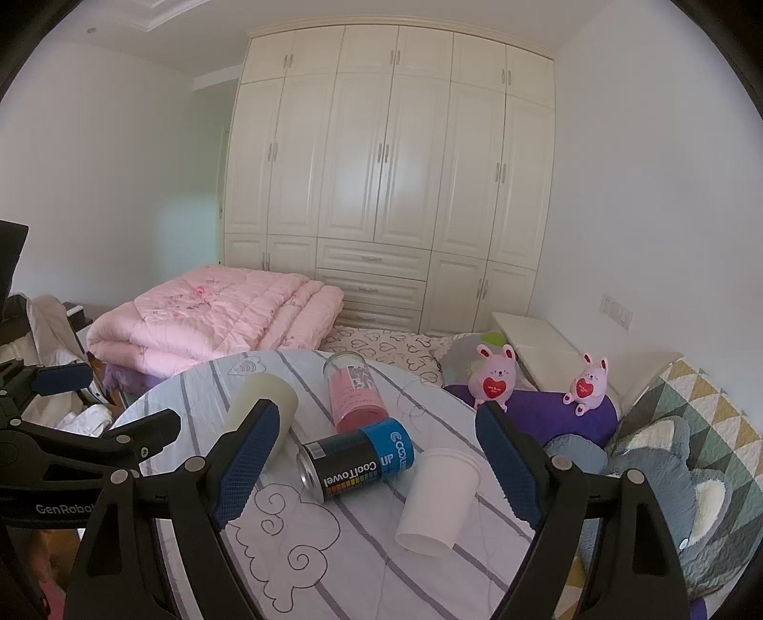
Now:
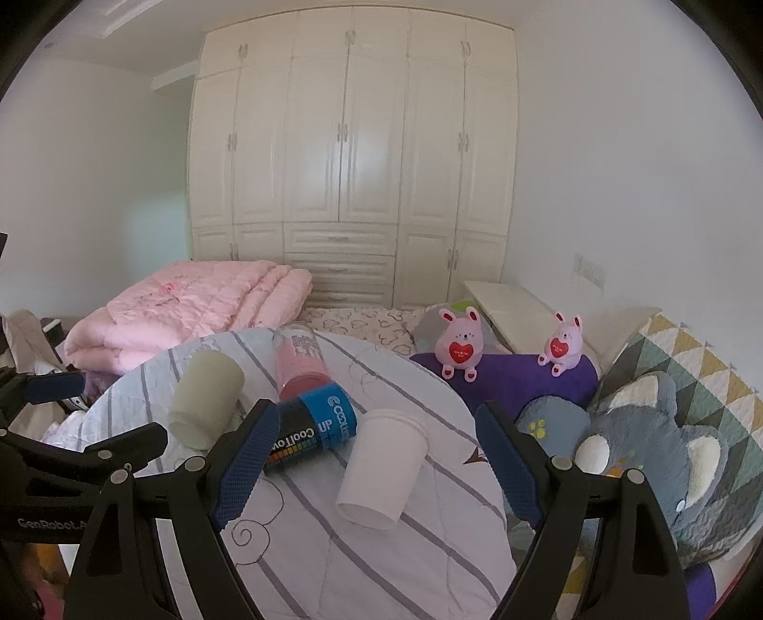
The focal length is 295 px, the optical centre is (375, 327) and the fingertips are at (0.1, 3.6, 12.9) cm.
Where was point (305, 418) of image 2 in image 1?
[369, 451]
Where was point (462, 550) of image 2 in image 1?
[502, 575]
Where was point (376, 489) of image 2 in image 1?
[437, 521]
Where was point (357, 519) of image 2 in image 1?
[411, 546]
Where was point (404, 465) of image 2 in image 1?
[459, 500]
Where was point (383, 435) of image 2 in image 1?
[443, 472]
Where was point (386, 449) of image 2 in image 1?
[446, 485]
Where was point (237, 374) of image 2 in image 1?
[291, 400]
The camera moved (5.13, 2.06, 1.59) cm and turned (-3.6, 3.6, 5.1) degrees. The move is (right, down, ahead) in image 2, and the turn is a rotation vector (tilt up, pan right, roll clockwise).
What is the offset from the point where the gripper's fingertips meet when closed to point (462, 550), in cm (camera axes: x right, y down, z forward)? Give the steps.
Match in image 1: (502, 575)
Lens distortion: too large to triangulate
Depth by eye ~ 18.6 cm
Right of the camera ~ 7.3 cm
Down from the camera ~ 18.7 cm
Offset = (right, down, depth) - fingertips = (7.3, 18.7, 18.6) - (0.1, 3.6, 12.9) = (7.2, 15.1, 5.7) cm
Between the fingers? no
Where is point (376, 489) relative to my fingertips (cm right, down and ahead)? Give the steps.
Match in image 1: (437, 521)
Lens distortion: too large to triangulate
Depth by eye ~ 20.0 cm
Right of the camera ~ 0.1 cm
Down from the camera ~ 12.4 cm
Offset = (right, down, depth) - fingertips = (0.1, 12.4, 20.0) - (0.1, 3.6, 12.9) = (0.0, 8.8, 7.1) cm
Between the fingers? no
